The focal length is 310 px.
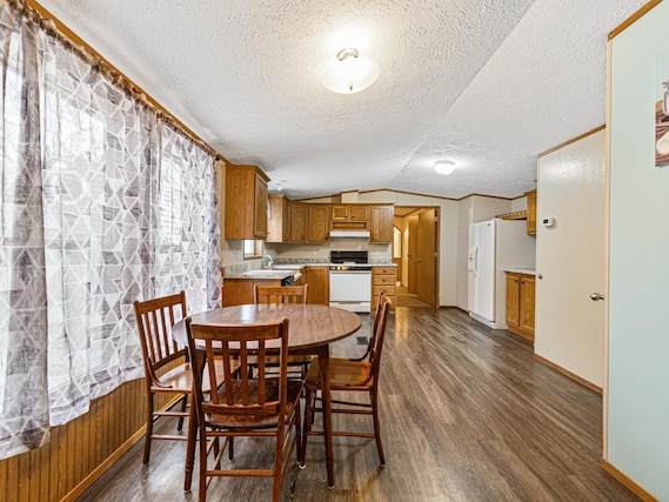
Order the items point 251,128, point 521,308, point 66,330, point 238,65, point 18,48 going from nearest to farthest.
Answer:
1. point 18,48
2. point 66,330
3. point 238,65
4. point 251,128
5. point 521,308

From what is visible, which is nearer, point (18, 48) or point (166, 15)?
point (18, 48)

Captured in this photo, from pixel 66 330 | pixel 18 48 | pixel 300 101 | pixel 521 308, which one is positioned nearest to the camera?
pixel 18 48

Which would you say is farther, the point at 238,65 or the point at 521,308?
the point at 521,308

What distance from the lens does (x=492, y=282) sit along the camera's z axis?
4673 millimetres

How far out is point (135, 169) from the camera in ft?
5.90

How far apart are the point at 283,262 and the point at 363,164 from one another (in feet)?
9.64

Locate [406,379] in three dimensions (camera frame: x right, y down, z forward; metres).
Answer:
(0.66, 1.17, 2.85)

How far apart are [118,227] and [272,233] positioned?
3.78 meters

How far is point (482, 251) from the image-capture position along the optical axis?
16.2 feet

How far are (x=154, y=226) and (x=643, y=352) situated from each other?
2.77 m

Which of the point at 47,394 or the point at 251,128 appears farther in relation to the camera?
the point at 251,128

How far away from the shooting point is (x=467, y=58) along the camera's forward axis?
1.95 meters

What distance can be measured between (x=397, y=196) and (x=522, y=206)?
2.21 meters

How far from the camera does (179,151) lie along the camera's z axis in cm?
233

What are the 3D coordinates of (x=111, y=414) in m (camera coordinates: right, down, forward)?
(-1.22, 0.89, 1.70)

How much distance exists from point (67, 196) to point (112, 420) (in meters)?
1.22

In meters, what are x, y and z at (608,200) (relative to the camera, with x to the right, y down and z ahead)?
(1.52, -0.28, 1.73)

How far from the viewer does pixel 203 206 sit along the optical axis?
9.05ft

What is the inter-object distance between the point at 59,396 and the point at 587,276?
3689mm

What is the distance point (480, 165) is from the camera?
13.6 feet

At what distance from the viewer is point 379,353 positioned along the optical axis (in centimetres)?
169

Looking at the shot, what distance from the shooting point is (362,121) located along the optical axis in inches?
110
